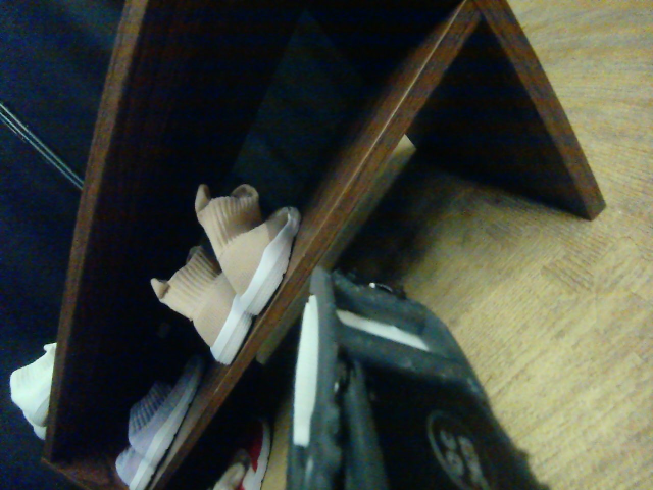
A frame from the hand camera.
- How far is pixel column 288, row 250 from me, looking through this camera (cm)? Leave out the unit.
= 19.7
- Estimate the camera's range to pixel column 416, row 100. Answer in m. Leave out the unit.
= 0.138
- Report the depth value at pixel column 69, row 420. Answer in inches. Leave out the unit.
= 11.7
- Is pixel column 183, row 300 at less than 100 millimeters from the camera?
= No
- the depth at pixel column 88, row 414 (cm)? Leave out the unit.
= 33.0
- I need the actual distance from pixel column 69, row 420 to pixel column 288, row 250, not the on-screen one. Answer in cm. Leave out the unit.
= 30.2
